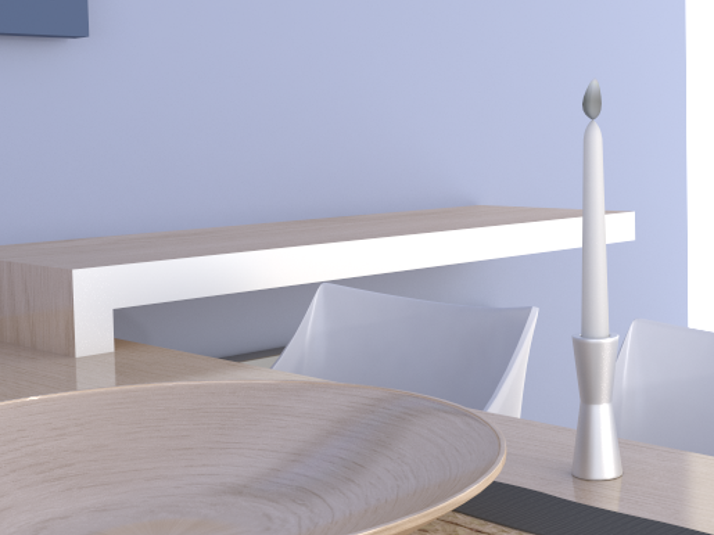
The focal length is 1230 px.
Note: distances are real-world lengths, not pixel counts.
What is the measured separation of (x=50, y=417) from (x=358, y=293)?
2.78 feet

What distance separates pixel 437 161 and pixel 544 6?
54 cm

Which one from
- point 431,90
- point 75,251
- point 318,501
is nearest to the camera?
point 318,501

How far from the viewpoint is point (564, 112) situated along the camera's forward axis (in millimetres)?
3119

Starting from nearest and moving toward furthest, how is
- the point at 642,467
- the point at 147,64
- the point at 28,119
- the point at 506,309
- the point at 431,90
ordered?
1. the point at 642,467
2. the point at 506,309
3. the point at 28,119
4. the point at 147,64
5. the point at 431,90

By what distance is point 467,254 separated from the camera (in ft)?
7.40

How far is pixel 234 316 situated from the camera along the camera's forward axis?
2.49 m

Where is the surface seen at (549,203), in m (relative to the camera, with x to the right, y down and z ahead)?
(0.49, -0.16, 3.10)

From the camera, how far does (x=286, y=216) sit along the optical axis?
2.56m

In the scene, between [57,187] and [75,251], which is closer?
[75,251]

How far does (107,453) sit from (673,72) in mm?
2713

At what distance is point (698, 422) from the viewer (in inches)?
56.0

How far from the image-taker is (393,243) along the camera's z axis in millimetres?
2132

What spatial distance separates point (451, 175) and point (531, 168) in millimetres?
288

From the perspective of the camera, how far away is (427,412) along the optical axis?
3.32 ft

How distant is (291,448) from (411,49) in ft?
6.03

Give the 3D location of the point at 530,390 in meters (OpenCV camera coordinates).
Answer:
(0.44, 0.31, 3.10)

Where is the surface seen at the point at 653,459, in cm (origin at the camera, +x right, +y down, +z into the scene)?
(27, 18, 112)

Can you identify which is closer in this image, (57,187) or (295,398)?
(295,398)

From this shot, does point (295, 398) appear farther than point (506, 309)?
No

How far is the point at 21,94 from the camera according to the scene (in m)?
2.17

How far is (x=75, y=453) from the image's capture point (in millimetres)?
1044

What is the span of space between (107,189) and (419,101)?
803mm
